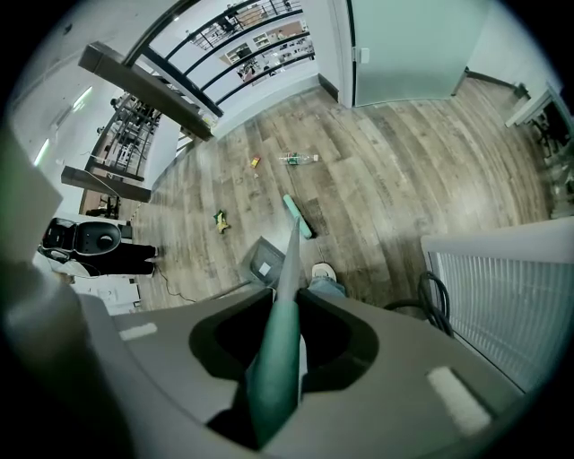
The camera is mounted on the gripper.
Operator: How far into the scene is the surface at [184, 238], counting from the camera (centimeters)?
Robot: 109.8 cm.
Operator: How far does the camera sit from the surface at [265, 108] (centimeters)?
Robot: 95.1 cm.
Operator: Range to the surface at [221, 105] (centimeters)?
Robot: 97.6 cm.
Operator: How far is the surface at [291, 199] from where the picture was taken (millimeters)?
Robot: 744 mm.
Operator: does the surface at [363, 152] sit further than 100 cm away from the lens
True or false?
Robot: False.
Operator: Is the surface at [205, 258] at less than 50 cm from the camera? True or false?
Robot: False.
